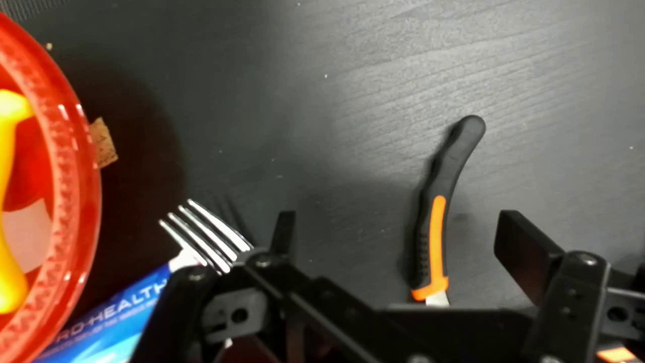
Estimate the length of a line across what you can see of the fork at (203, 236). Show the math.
True size: about 2.2 cm
Edge pixels: (190, 252), (220, 218)
Apparent size = sqrt((220 - 190)^2 + (252 - 218)^2) = 45 px
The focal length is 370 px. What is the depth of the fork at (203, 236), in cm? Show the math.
Depth = focal length * true size / apparent size = 370 * 2.2 / 45 = 18.1 cm
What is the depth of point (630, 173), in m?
0.182
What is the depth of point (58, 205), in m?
0.139
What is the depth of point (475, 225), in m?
0.185
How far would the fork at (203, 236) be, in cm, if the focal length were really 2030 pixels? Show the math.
Depth = focal length * true size / apparent size = 2030 * 2.2 / 45 = 99.2 cm
